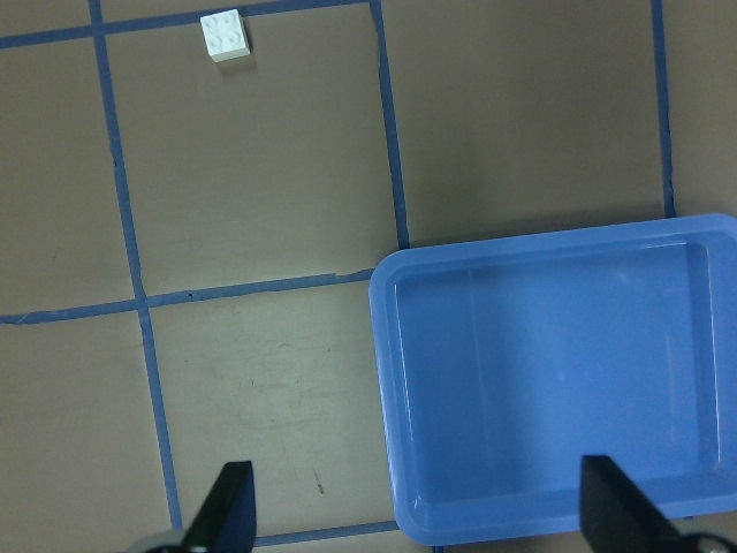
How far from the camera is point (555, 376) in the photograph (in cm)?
48.9

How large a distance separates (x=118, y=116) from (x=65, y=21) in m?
0.09

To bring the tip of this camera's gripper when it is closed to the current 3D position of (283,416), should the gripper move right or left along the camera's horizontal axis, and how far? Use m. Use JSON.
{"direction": "left", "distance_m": 0.093}

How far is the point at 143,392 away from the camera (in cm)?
48.7

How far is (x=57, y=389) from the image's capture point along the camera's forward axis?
48.6 centimetres

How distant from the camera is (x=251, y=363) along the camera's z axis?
1.596 feet

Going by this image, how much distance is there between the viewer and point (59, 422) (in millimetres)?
489

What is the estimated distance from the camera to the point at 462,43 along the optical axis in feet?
1.52

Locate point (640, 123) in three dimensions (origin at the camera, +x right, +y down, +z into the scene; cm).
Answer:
(23.9, -13.7, 47.3)

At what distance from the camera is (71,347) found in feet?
1.58

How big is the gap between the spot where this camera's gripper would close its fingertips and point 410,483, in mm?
353

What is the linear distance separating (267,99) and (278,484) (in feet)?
1.15

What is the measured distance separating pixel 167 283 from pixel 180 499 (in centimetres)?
20.2

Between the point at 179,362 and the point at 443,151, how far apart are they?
0.30 metres

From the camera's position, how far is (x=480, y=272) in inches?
18.93

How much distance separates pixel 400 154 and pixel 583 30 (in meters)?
0.19

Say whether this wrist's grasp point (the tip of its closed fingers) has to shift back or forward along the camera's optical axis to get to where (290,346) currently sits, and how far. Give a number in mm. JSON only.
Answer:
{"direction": "forward", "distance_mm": 325}

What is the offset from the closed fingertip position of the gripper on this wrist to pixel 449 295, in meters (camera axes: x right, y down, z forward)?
(0.058, -0.042, 0.322)

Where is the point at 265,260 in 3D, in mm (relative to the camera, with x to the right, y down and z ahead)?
(-95, -16, 479)

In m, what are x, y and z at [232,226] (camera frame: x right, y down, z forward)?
(-0.124, -0.047, 0.476)

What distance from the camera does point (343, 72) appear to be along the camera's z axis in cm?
46.6

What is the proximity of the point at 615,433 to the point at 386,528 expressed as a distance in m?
0.23
